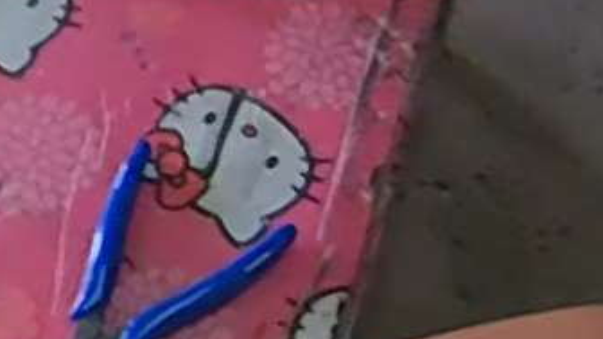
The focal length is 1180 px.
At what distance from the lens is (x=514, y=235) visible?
4.979ft

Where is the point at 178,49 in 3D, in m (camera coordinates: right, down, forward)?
(-0.062, -0.061, 0.591)

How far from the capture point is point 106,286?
517 millimetres

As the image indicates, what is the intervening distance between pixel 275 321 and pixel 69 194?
11.3 centimetres

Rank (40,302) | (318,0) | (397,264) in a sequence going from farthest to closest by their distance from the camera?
1. (397,264)
2. (318,0)
3. (40,302)

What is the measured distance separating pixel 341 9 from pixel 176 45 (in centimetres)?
9.0

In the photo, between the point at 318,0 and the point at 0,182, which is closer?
the point at 0,182

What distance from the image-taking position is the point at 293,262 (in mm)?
533

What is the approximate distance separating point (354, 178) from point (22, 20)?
0.625ft

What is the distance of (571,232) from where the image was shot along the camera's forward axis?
153.3 cm

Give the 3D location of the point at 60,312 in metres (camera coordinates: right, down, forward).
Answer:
(-0.105, 0.062, 0.508)

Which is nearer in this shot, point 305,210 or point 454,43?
point 305,210

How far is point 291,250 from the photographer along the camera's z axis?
21.09 inches

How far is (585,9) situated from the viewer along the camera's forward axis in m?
1.70

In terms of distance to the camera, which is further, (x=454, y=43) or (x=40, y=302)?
(x=454, y=43)

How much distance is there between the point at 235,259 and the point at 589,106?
117.6 cm

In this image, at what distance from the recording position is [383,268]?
4.778ft

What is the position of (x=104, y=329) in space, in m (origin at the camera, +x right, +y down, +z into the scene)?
(-0.085, 0.069, 0.508)

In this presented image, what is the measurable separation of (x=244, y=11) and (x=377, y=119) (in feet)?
0.31

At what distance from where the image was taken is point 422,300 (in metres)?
1.45

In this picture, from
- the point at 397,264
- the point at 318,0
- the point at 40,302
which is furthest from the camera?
the point at 397,264

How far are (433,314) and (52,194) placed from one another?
95.8 cm

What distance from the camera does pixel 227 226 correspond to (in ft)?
1.78
